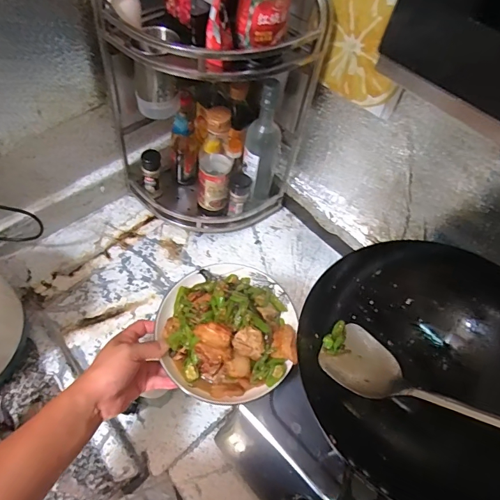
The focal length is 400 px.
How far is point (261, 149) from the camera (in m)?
0.697
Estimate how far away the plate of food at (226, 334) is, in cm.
50.4
